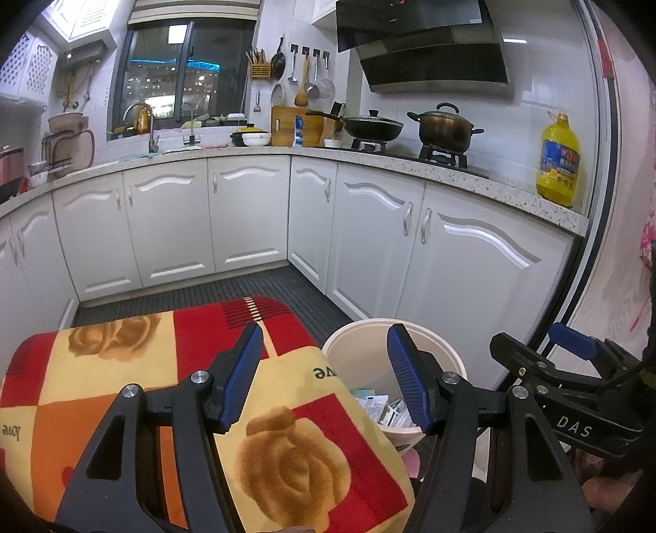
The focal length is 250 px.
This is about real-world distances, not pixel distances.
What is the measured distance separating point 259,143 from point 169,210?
2.076ft

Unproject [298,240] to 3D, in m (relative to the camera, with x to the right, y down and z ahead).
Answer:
(-0.152, -0.165, 1.452)

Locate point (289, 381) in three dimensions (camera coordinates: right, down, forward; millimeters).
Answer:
(-42, 136, 279)

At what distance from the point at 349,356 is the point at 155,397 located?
0.48 metres

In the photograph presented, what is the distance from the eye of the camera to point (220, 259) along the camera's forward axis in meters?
1.38

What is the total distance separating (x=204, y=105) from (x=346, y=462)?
2.09 metres

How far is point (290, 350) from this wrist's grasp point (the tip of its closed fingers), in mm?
215

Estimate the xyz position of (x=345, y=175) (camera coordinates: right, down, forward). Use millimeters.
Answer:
(86, -374, 969)

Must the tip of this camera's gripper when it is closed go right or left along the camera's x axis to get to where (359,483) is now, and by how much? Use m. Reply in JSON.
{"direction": "right", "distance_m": 0.033}

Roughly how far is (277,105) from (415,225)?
1251 mm

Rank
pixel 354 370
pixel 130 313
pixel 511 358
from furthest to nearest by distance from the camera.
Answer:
pixel 130 313 > pixel 354 370 > pixel 511 358

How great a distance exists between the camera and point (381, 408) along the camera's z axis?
1.497ft

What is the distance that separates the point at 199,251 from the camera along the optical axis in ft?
4.22

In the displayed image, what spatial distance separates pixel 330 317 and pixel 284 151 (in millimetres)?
918

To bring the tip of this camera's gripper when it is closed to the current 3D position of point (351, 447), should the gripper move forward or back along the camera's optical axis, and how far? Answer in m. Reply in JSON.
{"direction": "forward", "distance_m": 0.077}

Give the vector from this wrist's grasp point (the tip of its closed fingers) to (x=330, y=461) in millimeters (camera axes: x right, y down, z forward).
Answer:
(6, 151, 61)

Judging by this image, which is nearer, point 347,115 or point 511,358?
point 511,358

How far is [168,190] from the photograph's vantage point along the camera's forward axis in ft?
3.44

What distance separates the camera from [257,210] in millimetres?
1377

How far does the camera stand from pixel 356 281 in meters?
1.06

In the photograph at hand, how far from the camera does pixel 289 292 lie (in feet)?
4.52

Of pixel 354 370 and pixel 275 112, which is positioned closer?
pixel 354 370

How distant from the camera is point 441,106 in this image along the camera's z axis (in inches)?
31.61

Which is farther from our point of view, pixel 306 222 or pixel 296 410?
pixel 306 222

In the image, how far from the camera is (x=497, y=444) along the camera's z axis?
5.4cm

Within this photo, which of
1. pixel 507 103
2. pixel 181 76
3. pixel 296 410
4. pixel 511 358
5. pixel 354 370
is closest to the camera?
pixel 511 358

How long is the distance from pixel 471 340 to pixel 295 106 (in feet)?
5.46
